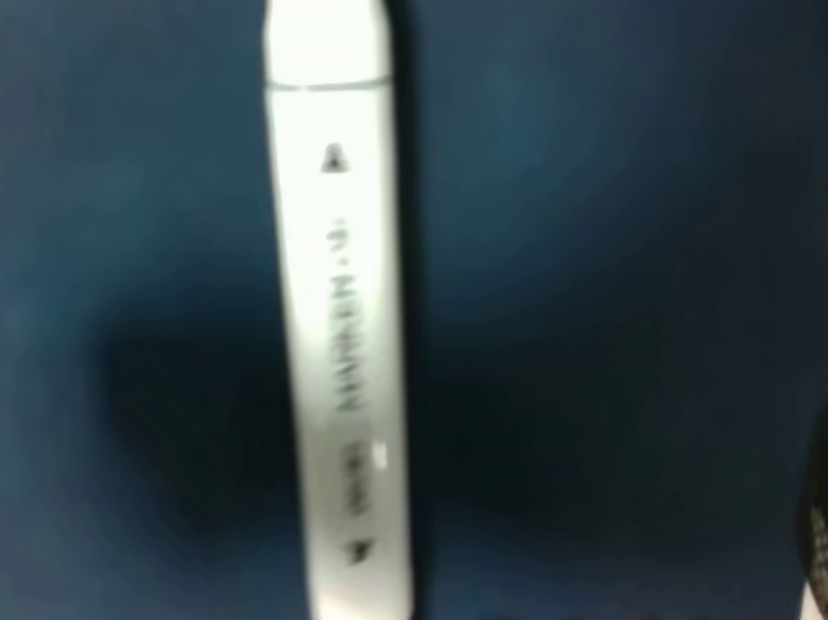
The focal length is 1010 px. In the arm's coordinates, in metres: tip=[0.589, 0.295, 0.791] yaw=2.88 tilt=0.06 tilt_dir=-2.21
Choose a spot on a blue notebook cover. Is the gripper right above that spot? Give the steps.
Blue notebook cover: at (629, 9)
Going straight down, the gripper lands at: (359, 399)
Offset right in the image ≈ 0.038 m
Offset up in the image ≈ 0.053 m
Image right, in the arm's axes = (cos(yaw), sin(yaw)) = (cos(2.88), sin(2.88)) = (-0.966, 0.259)
Image up, in the arm's axes = (-sin(yaw), cos(yaw)) = (-0.259, -0.966)
Move = offset right × image right + offset up × image up = 0.038 × (-0.966, 0.259) + 0.053 × (-0.259, -0.966) = (-0.050, -0.041) m
Target = tip + move = (0.589, 0.295) + (-0.050, -0.041) = (0.539, 0.254) m
Length of the move = √((-0.050)² + (-0.041)²) = 0.065 m
Lined up (within 0.02 m)? 0.065 ≥ 0.02, so no
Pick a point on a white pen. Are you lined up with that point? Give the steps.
White pen: at (325, 25)
Going straight down, the gripper lands at: (359, 399)
Offset right in the image ≈ -0.004 m
Offset up in the image ≈ 0.052 m
Image right, in the arm's axes = (cos(yaw), sin(yaw)) = (cos(2.88), sin(2.88)) = (-0.966, 0.259)
Image up, in the arm's axes = (-sin(yaw), cos(yaw)) = (-0.259, -0.966)
Move = offset right × image right + offset up × image up = -0.004 × (-0.966, 0.259) + 0.052 × (-0.259, -0.966) = (-0.010, -0.051) m
Target = tip + move = (0.589, 0.295) + (-0.010, -0.051) = (0.579, 0.244) m
Length of the move = √((-0.010)² + (-0.051)²) = 0.052 m
Lined up (within 0.02 m)? 0.052 ≥ 0.02, so no
